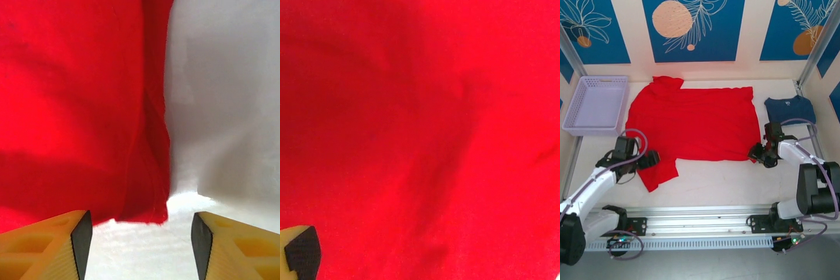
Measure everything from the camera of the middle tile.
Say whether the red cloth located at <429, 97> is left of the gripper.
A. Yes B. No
A
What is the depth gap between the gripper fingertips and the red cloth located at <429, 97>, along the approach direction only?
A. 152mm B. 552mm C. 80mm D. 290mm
C
